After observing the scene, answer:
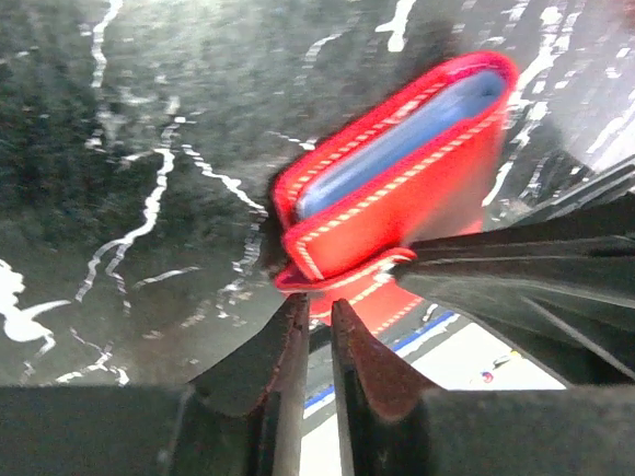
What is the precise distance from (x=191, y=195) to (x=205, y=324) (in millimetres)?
56

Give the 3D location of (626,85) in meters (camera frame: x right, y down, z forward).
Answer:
(0.159, -0.078, 0.239)

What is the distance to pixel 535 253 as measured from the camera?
13.5 centimetres

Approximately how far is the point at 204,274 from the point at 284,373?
2.07 inches

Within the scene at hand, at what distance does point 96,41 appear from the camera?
0.072 metres

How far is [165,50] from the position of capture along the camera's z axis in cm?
8.0

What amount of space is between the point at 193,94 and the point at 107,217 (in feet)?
0.100

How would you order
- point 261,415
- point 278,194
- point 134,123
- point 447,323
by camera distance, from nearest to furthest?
point 261,415, point 134,123, point 278,194, point 447,323

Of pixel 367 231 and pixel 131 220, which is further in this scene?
pixel 367 231

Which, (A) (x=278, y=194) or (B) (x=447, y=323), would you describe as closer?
(A) (x=278, y=194)

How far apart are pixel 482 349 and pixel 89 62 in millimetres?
613

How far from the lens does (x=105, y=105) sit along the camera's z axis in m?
0.080

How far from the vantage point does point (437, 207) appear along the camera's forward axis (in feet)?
0.481

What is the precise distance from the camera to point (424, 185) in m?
0.132

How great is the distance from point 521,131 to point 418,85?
0.092m

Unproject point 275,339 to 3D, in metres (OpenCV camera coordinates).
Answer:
(-0.009, 0.022, 0.103)

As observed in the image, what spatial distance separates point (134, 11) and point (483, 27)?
0.315ft

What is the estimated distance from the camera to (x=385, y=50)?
4.42 inches

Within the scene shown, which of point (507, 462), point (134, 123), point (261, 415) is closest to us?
point (507, 462)

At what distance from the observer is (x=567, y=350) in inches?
6.16

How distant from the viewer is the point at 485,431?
0.031 meters

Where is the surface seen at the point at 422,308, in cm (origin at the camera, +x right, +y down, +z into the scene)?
(6.7, 4.5, 30.1)

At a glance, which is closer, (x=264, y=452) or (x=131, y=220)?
(x=264, y=452)
